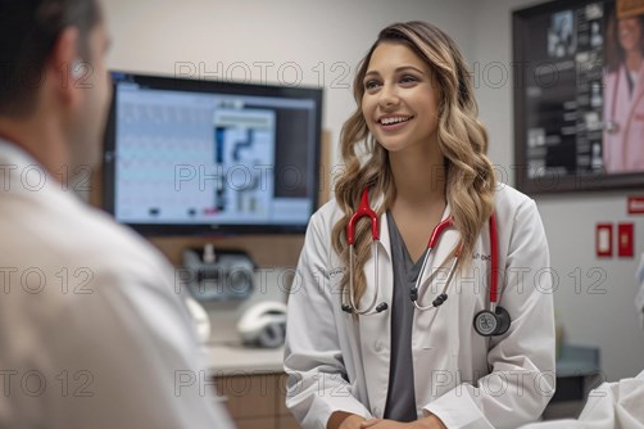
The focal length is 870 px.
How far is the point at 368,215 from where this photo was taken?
6.17 feet

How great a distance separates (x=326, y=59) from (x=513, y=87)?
0.87m

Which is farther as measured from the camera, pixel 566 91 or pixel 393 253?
pixel 566 91

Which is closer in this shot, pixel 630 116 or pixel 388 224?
pixel 388 224

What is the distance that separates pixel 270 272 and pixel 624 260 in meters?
1.42

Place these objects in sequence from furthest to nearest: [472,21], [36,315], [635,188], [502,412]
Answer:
[472,21], [635,188], [502,412], [36,315]

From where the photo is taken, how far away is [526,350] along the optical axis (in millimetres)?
1683

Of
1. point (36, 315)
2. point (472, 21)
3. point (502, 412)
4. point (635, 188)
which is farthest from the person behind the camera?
point (472, 21)

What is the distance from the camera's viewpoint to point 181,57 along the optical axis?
3.51m

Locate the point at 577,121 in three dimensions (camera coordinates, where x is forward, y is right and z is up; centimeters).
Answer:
(366, 107, 39)

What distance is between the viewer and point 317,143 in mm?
3625

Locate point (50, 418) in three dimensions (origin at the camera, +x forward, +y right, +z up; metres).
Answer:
(0.68, -0.21, -0.16)

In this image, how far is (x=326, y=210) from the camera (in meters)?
1.97

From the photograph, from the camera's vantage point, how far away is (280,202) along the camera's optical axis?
3.56 meters

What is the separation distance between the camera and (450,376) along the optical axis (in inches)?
68.0

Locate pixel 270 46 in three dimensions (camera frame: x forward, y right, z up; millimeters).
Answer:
(3676, -220, 707)

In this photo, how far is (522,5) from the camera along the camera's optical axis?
12.9ft

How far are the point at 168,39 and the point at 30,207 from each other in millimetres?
2897

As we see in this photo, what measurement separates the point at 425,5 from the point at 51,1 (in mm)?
3489

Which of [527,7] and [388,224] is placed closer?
[388,224]

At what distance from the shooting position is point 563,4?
3723 millimetres

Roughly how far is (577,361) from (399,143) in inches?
85.9

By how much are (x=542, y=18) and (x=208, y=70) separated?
4.84 ft
